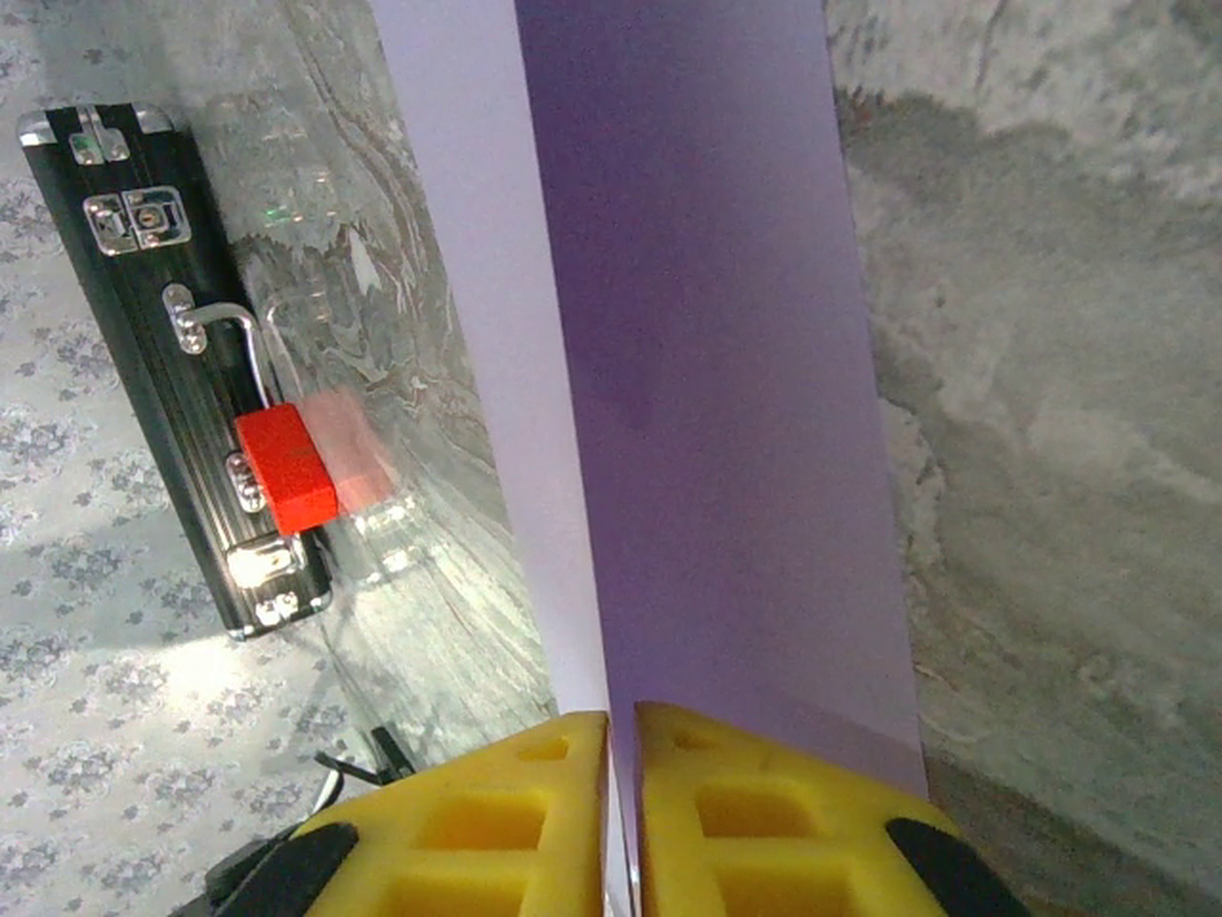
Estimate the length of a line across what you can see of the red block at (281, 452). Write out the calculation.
True size ~ 6.5 cm
Endpoints: (263, 410), (314, 526)
Size in pixels = sqrt((314 - 263)**2 + (526 - 410)**2) = 127 px
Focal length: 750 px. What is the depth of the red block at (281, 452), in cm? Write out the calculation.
Distance from the camera = focal length * true size / size in pixels = 750 * 6.5 / 127 = 38.4 cm
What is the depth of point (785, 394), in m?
0.077
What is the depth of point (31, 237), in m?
0.601
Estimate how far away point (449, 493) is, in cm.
20.4
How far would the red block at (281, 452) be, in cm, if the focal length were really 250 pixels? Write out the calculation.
Distance from the camera = focal length * true size / size in pixels = 250 * 6.5 / 127 = 12.8 cm
